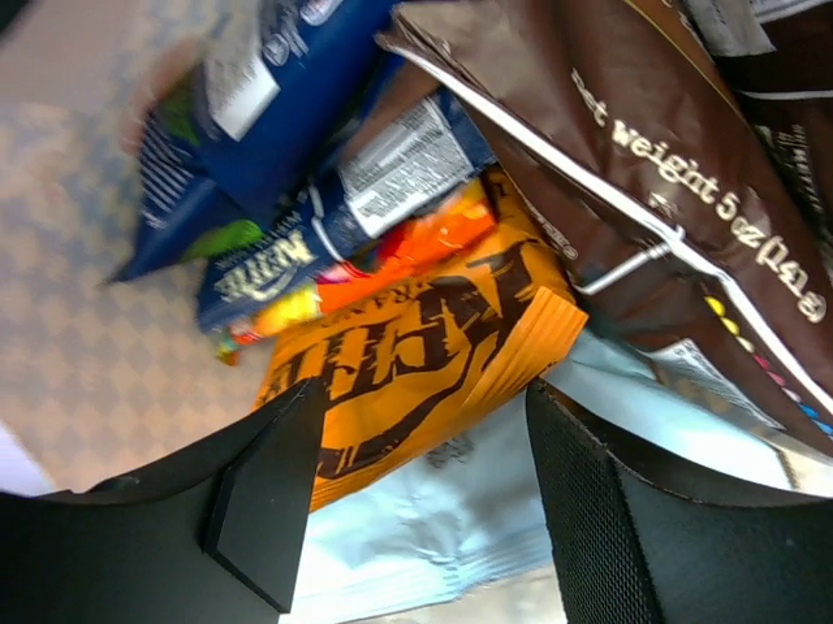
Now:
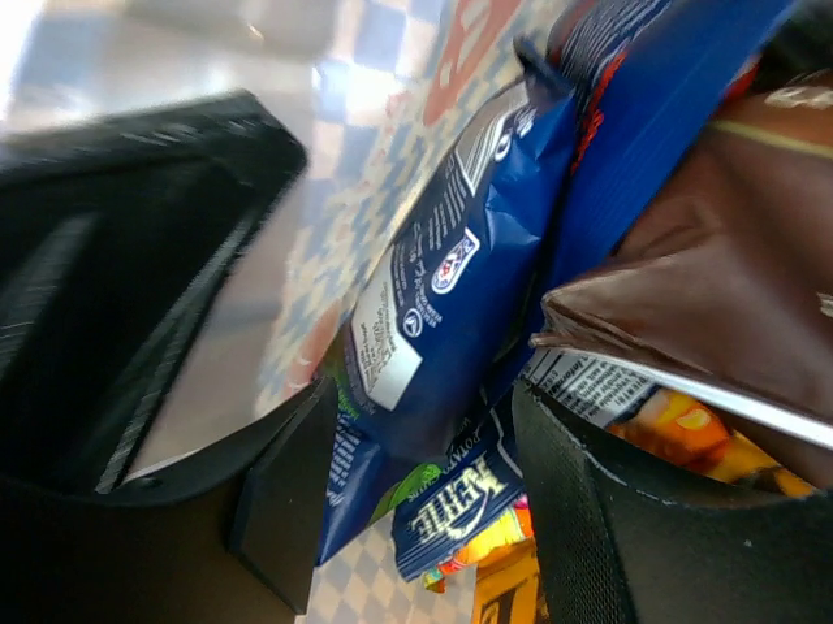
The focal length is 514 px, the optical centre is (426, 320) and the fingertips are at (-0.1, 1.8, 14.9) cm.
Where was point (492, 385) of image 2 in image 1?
[319, 165]
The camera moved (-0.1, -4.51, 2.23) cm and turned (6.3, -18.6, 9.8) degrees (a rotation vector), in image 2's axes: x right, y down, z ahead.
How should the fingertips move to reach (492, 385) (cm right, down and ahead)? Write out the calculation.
Match in image 1: (319, 165)
Lens distortion: small
Corrected for the turn = (319, 165) rotated by (-6.3, 18.6, -9.8) degrees = (469, 233)
Shift in y = 233 − 385 = -152 px
Pixels from centre = 233 − 320 = -87 px
Depth = (focal length × move down − pixels from centre × move ahead) / shift = (514 × (-4.51) − (-87) × 2.23) / (-152) = (-2318.14 − (-194.01)) / (-152) = -2124.13 / (-152) = 14.0 cm
Right of the camera = (x − centre x) × depth / focal length = (492 − 426) × 14.0 / 514 = 1.8 cm
Down from the camera = (y − centre y) × depth / focal length = (385 − 320) × 14.0 / 514 = 1.8 cm
Offset = (right, down, depth) − fingertips = (1.8, 1.8, 14.0) − (-0.1, 1.8, 14.9) = (1.9, 0.0, -0.9) cm
Between the fingers? yes
